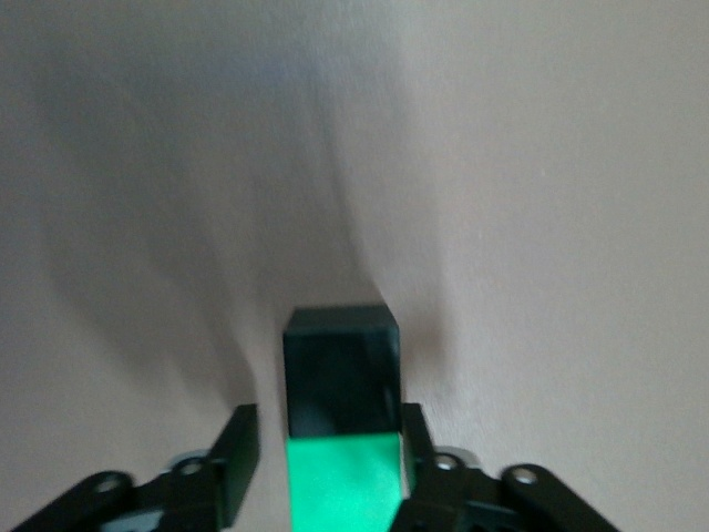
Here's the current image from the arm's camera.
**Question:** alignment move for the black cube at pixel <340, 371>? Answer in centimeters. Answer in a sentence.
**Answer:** Go 0.6 cm to the right and 3.4 cm up.

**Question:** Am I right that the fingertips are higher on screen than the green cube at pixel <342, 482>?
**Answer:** Yes.

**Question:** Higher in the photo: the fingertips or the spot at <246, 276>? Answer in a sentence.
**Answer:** The spot at <246, 276> is higher in the photo.

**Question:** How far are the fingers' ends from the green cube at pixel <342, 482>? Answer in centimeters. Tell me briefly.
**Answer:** Something like 3.8 cm.

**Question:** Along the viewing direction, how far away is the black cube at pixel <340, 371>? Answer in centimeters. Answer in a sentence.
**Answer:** I'd say 12.5 cm.

